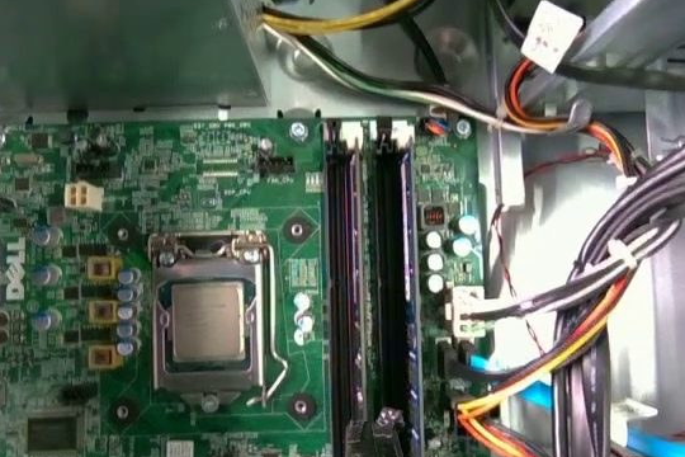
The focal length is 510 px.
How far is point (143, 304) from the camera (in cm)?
21.2
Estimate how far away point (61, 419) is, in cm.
20.9
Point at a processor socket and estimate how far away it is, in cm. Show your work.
Location: (209, 321)
Edges: (207, 281), (209, 363)
Apparent size = √((209 - 207)² + (363 - 281)²) = 82 px
Real size ≈ 3.4 cm
Depth = focal length · real size / apparent size = 510 · 3.4 / 82 = 21.1 cm
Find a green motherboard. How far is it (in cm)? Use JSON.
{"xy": [52, 354], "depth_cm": 21.2}
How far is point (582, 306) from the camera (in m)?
0.17
